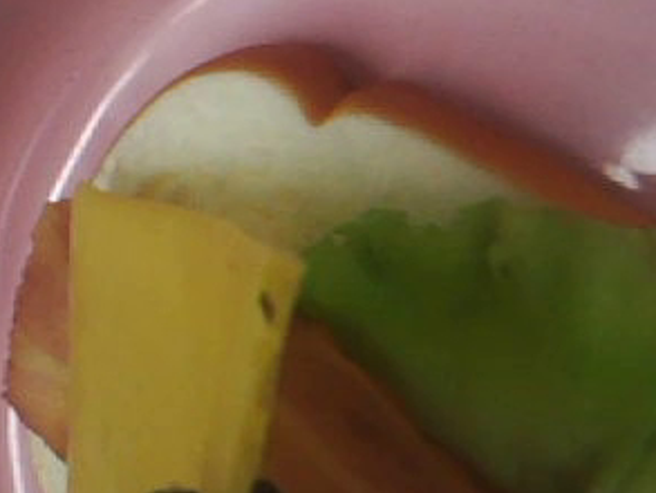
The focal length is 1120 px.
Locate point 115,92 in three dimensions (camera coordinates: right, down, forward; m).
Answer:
(-0.038, -0.027, 0.196)

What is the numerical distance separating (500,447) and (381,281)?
0.027 m

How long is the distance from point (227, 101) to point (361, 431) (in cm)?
5.3

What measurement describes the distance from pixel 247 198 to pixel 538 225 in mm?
45

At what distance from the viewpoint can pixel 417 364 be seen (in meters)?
0.152

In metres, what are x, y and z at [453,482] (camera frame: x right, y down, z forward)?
(0.016, 0.030, 0.146)

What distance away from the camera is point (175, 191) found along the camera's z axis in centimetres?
17.3

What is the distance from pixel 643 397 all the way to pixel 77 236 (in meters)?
0.080

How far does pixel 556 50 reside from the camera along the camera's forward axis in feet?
0.546

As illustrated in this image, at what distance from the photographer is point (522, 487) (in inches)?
5.76

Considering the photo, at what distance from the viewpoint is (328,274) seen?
0.158m

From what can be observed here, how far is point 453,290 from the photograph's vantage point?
0.491 feet

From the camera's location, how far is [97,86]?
0.196 metres

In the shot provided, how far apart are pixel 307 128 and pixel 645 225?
4.8 centimetres

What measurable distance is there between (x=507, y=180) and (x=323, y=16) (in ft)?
0.161

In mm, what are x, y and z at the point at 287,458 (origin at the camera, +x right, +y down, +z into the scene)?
(-5, 29, 152)

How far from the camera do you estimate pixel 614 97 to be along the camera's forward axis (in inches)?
6.44

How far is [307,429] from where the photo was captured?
15.2 cm
